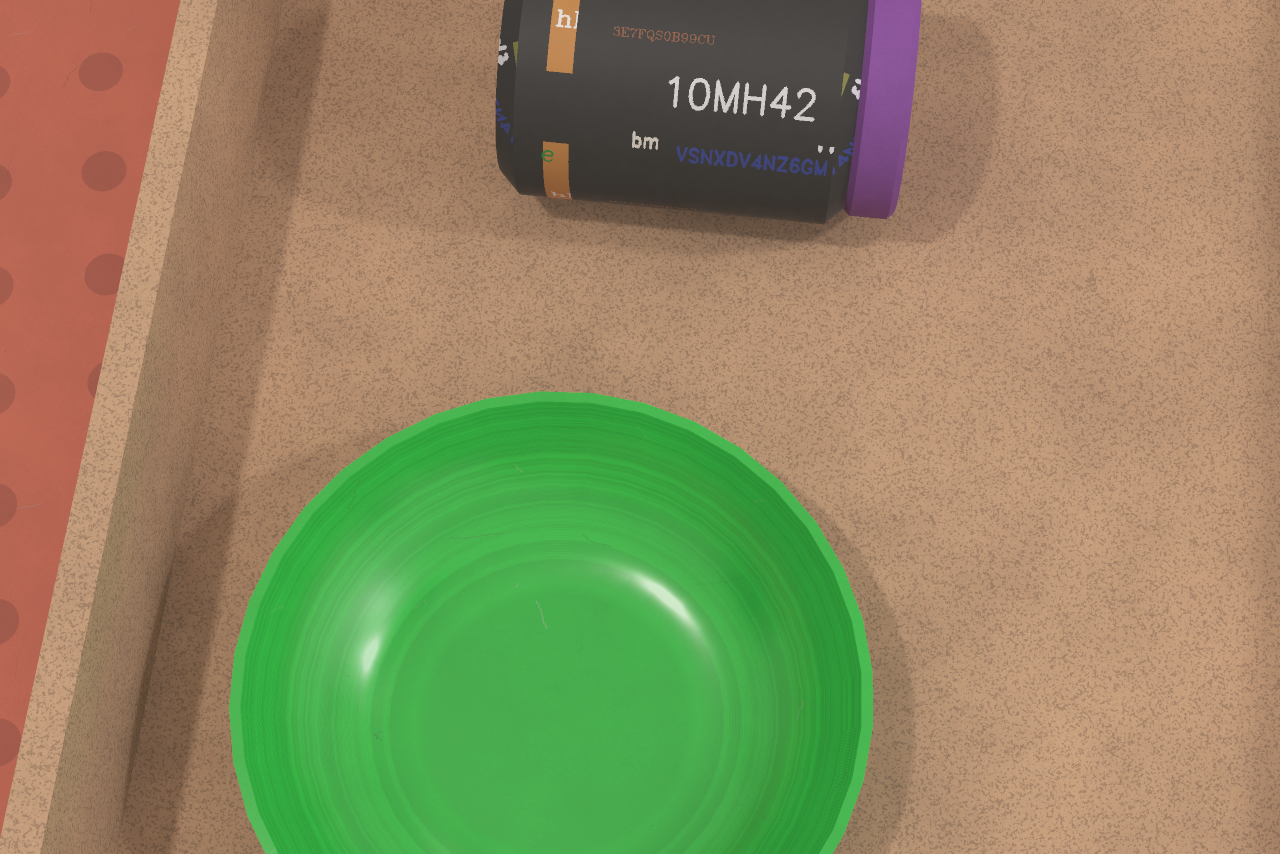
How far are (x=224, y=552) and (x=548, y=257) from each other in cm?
13.3

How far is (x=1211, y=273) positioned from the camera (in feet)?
2.25

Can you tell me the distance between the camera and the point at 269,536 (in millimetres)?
657

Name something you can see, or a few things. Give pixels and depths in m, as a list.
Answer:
- jar (709,104): 0.627 m

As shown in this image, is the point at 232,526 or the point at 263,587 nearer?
the point at 263,587

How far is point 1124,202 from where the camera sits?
2.277 ft

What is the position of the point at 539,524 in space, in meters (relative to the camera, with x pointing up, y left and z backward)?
(-0.028, 0.029, -0.648)

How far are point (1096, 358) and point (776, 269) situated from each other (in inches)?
3.93

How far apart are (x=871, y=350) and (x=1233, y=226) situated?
12.0cm

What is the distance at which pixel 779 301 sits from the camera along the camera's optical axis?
0.68 metres

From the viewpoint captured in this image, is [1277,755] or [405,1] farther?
[405,1]

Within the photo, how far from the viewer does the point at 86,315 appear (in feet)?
2.25

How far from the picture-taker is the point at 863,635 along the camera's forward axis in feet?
1.99

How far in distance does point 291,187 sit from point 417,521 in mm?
125

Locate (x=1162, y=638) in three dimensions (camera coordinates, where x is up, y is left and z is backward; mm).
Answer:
(-61, -150, -644)

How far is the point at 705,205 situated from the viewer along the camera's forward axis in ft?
2.15

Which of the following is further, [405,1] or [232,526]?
[405,1]

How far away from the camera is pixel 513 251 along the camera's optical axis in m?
0.69
